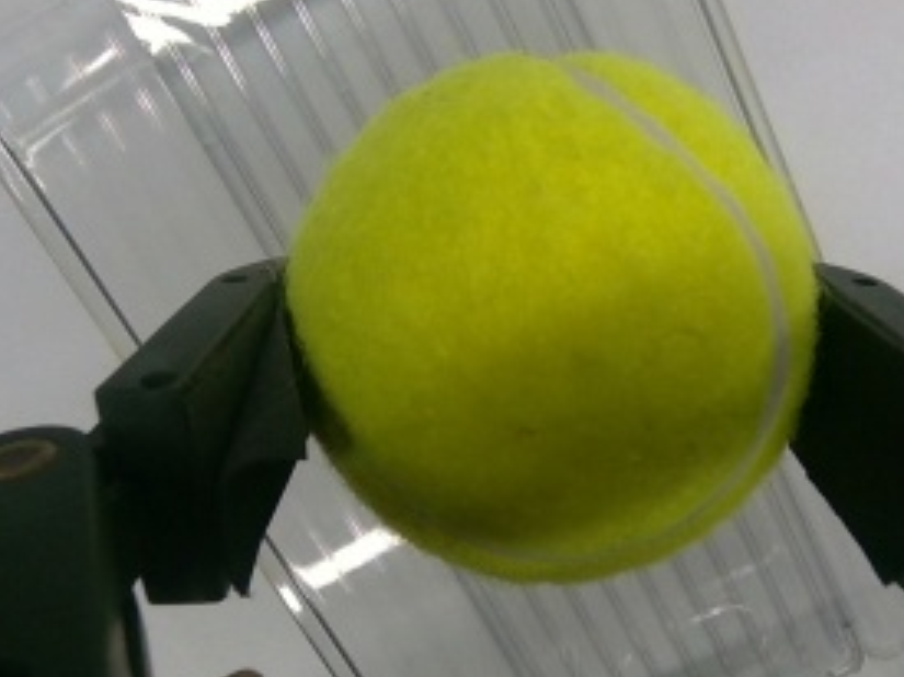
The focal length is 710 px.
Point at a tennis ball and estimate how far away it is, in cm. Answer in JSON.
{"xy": [550, 307], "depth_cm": 7.9}
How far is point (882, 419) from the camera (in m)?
0.086
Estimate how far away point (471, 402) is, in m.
0.082
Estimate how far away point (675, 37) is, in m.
0.164
